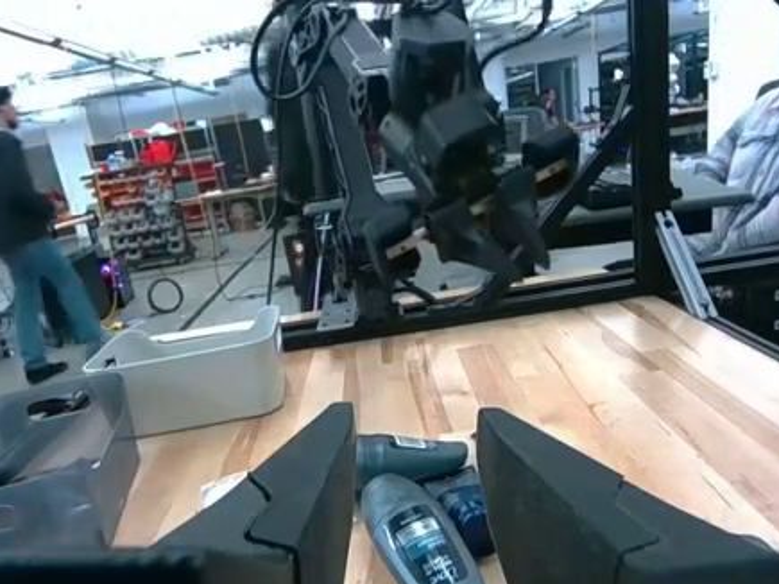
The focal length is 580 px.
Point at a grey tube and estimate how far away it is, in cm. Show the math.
Position in the image: (421, 547)
Opposite edges: (396, 579), (461, 538)
Size in pixels = √((461 - 396)² + (579 - 538)²) = 77 px
Real size ≈ 3.8 cm
Distance from the camera = focal length × real size / size in pixels = 580 × 3.8 / 77 = 28.6 cm
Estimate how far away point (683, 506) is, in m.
0.293
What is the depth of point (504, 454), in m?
0.089
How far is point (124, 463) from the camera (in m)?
0.443
